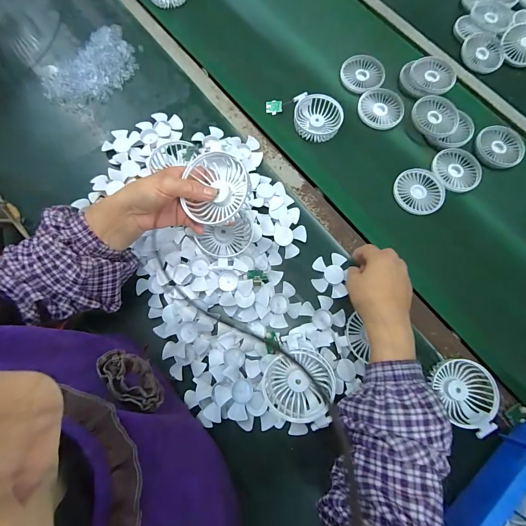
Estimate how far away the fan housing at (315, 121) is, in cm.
53.6
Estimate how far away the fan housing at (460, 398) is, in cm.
40.5
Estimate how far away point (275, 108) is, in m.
0.551
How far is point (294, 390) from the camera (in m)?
0.359
